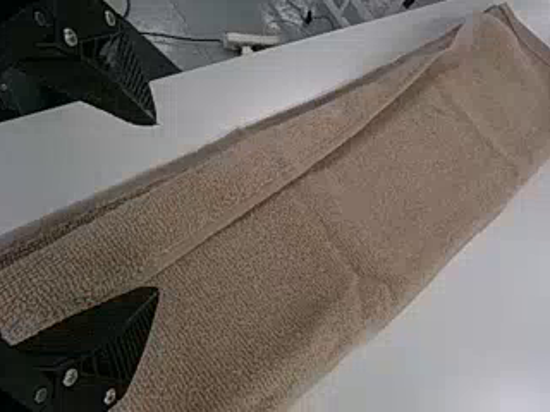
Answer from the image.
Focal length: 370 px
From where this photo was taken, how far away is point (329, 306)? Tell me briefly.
21.0 cm or so.

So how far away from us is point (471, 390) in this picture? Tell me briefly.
Looks like 22.8 cm.

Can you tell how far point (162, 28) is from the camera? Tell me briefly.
Looks like 131.0 cm.

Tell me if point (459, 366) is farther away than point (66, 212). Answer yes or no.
yes

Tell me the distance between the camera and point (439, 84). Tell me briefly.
About 33.0 cm.

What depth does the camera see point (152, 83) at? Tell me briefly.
Depth: 24.8 cm.

